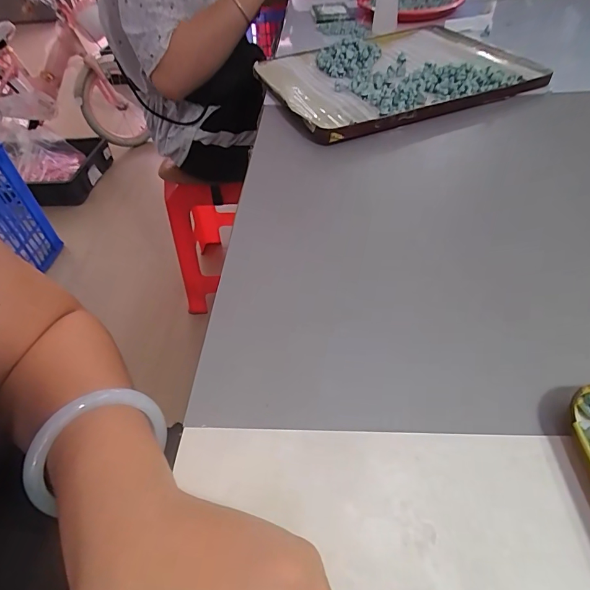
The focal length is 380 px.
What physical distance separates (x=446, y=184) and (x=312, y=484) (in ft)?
1.210

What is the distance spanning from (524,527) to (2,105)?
2.888m

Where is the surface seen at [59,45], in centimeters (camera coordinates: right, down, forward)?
(-118.9, -126.1, 193.8)

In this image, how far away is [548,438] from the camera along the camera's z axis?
190mm

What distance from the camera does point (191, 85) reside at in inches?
32.02

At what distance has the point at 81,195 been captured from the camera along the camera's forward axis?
180.2cm

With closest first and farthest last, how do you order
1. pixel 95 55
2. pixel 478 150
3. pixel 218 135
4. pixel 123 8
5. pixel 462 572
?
pixel 462 572
pixel 478 150
pixel 123 8
pixel 218 135
pixel 95 55

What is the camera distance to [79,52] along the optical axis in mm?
1932

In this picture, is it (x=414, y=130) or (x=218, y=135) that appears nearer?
(x=414, y=130)

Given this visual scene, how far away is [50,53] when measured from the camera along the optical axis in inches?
77.43

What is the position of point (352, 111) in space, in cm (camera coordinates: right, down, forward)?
(6.2, -19.9, 41.7)

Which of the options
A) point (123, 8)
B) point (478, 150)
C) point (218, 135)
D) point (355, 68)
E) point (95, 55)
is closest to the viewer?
point (478, 150)

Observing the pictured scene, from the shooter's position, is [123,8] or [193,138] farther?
[193,138]

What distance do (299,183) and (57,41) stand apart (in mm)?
2171

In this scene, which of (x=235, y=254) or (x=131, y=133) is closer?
(x=235, y=254)

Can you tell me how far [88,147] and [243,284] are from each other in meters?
1.820

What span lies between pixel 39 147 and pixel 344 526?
2.444 metres

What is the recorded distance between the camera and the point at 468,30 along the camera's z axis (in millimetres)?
605

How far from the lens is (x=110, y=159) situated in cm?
205.1

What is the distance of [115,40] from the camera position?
74.4 cm

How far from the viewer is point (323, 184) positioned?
0.458m

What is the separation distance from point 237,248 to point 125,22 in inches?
16.73

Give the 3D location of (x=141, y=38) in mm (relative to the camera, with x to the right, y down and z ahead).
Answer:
(-254, -424, 635)
